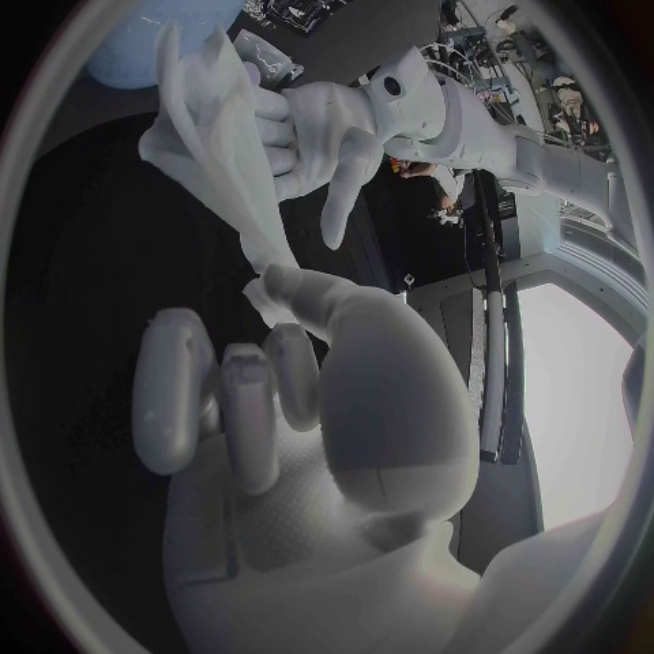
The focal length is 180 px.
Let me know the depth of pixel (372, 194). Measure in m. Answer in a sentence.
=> Looking through the camera, pixel (372, 194) is about 2.35 m away.
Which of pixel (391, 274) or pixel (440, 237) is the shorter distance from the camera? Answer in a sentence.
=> Of pixel (391, 274) and pixel (440, 237), the camera is closer to pixel (440, 237).
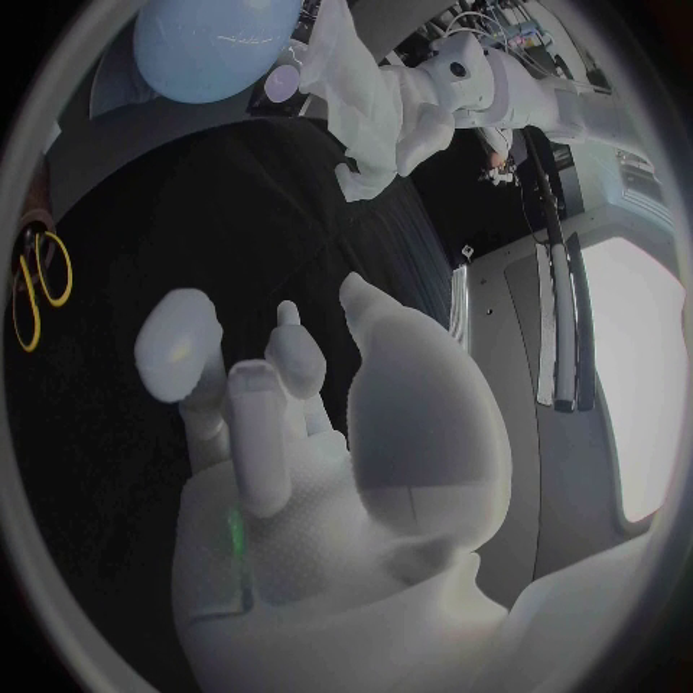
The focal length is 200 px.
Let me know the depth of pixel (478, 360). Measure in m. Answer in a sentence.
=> Looking through the camera, pixel (478, 360) is about 1.51 m away.
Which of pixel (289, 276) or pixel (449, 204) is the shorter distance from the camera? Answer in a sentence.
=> Of pixel (289, 276) and pixel (449, 204), the camera is closer to pixel (289, 276).
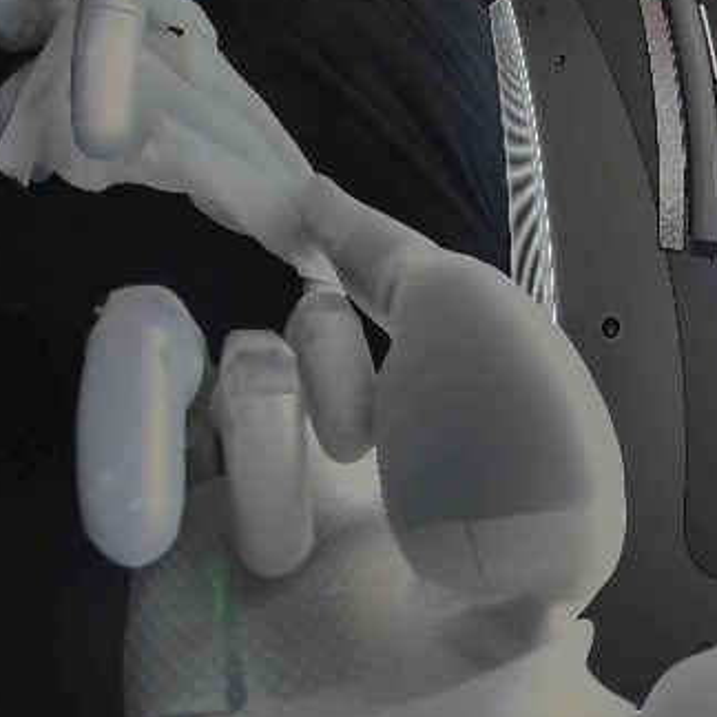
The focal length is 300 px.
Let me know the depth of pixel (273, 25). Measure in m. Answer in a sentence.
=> Looking through the camera, pixel (273, 25) is about 0.59 m away.
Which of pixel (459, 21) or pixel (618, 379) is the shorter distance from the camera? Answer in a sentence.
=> Of pixel (459, 21) and pixel (618, 379), the camera is closer to pixel (618, 379).
